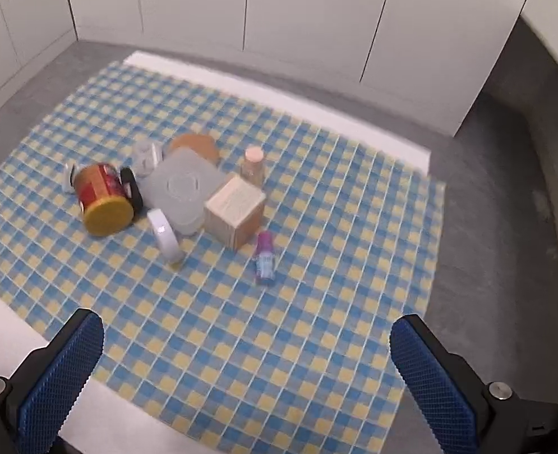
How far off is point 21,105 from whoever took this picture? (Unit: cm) Approximately 104.8 cm.
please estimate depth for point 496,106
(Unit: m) Approximately 1.485 m.
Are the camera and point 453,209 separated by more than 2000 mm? No.
